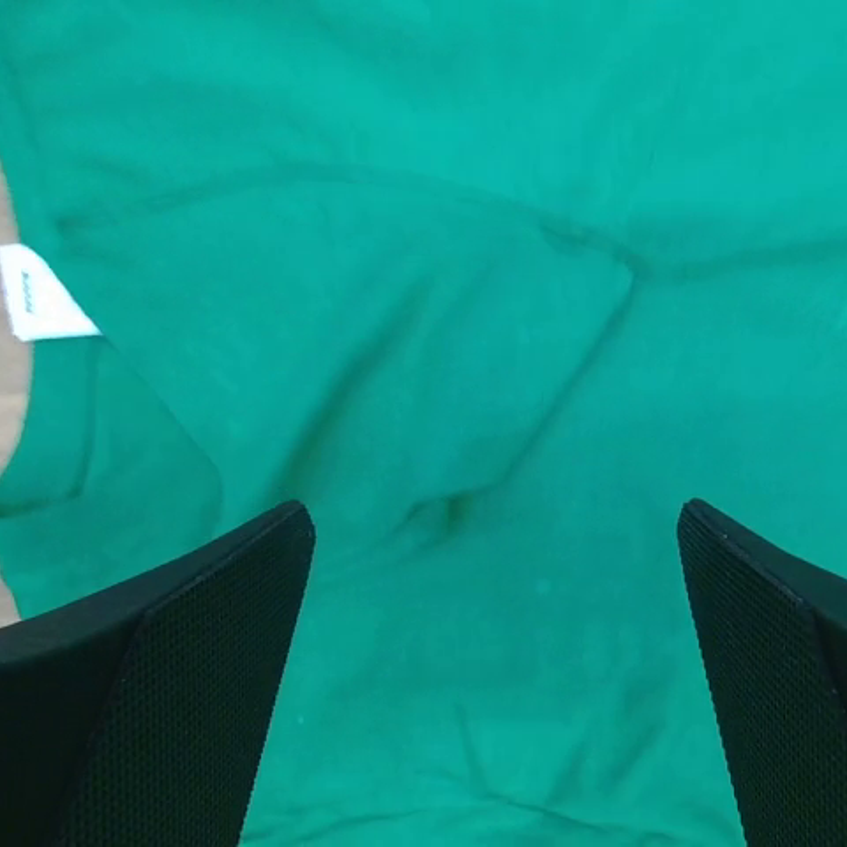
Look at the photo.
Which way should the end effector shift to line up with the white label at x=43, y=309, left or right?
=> Left, I think.
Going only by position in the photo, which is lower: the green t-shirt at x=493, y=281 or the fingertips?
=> In the photo, the fingertips appear lower than the green t-shirt at x=493, y=281.
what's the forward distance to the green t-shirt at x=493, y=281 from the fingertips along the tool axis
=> Roughly 11.4 cm.
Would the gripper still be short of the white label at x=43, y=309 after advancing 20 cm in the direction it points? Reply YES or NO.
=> NO
